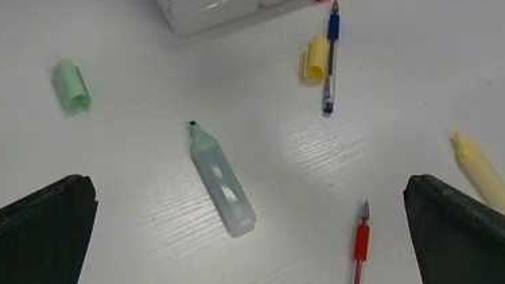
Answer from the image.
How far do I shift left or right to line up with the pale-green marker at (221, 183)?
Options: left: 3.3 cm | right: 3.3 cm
left: 3.3 cm
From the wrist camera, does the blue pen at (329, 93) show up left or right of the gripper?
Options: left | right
right
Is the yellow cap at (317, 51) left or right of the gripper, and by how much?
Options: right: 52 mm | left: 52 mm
right: 52 mm
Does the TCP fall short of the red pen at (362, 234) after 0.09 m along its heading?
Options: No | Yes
Yes
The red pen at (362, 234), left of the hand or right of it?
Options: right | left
right
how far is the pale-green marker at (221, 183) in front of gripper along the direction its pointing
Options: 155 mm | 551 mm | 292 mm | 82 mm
155 mm
